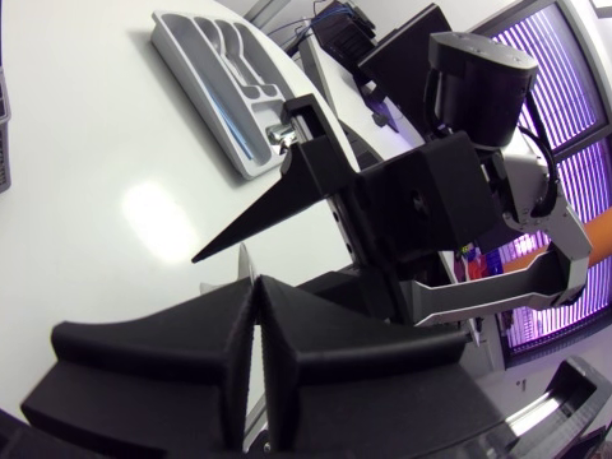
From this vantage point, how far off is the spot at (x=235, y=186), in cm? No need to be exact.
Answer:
44 centimetres.
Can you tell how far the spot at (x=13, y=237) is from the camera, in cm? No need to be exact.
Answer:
17 centimetres.
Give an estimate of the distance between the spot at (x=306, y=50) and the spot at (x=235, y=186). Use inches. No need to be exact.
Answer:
41 inches.
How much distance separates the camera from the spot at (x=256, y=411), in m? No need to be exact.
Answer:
0.32 metres.
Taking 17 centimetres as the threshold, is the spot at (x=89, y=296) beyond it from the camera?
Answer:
Yes.
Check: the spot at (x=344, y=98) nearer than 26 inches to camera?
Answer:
No.
